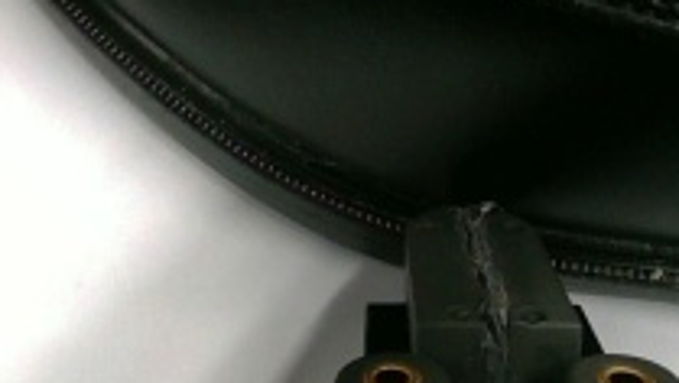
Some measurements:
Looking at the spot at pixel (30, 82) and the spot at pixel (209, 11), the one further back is the spot at pixel (30, 82).
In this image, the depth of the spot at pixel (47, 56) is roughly 0.151 m.
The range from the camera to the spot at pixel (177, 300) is 0.129 m.
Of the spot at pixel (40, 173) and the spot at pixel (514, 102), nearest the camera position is the spot at pixel (514, 102).
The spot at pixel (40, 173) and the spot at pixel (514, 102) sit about 0.091 m from each other.
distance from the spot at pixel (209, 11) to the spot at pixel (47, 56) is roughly 0.061 m
